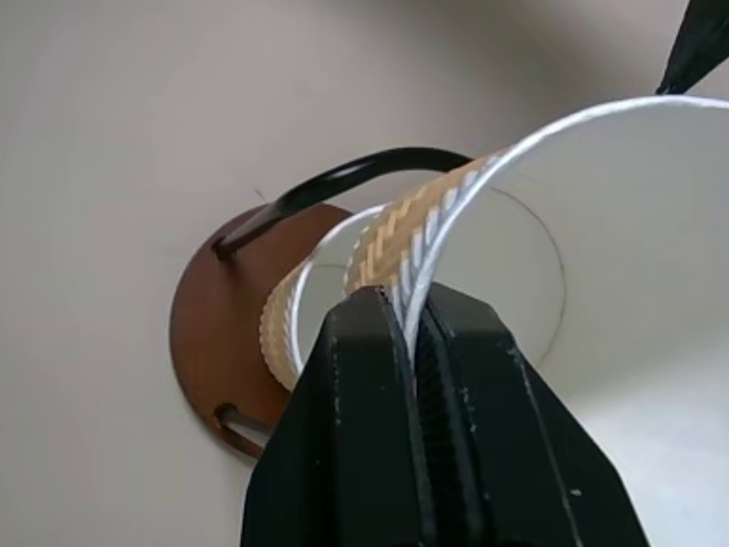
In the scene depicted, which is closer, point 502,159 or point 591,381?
point 502,159

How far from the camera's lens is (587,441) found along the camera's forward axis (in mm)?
68

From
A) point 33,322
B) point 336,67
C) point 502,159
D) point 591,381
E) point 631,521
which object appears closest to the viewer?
point 631,521

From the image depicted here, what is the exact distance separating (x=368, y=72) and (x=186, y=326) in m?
0.140

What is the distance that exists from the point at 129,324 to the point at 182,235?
0.041 m

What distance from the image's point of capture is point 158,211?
29.9 centimetres

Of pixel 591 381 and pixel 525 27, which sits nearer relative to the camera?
pixel 591 381

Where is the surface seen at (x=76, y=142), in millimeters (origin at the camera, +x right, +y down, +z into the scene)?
(-115, -52, 289)

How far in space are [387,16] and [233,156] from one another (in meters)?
0.101

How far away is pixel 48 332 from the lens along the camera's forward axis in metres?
0.281

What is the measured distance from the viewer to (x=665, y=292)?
12.8 cm

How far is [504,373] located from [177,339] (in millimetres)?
234

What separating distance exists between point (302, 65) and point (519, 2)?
0.122m

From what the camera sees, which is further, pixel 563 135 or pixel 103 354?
pixel 103 354

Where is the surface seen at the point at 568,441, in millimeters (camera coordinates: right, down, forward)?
(18, 15, 68)

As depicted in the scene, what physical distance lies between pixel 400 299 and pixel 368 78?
266 mm

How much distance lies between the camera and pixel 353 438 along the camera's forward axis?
0.213 feet

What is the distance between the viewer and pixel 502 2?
36.6cm

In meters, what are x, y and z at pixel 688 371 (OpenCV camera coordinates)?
(0.052, 0.016, 0.125)

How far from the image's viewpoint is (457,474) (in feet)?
0.215

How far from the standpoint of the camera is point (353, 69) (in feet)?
1.095

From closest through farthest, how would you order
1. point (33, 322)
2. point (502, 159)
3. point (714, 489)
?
point (502, 159)
point (714, 489)
point (33, 322)

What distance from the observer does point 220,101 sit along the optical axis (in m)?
0.311
